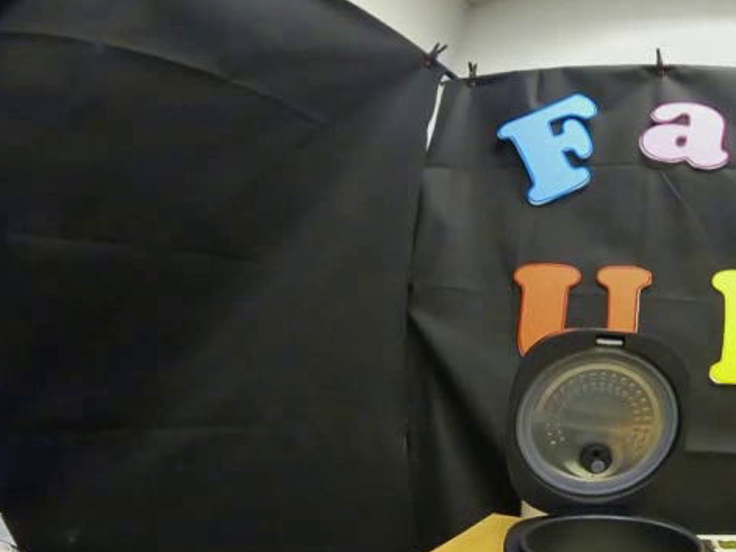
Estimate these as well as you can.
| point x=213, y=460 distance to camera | 86.2 cm. |
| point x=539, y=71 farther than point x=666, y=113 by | 26.7 cm. |
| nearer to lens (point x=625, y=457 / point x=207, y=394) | Point x=625, y=457. |
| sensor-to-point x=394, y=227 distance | 122.3 cm. |
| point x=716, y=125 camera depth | 99.1 cm. |
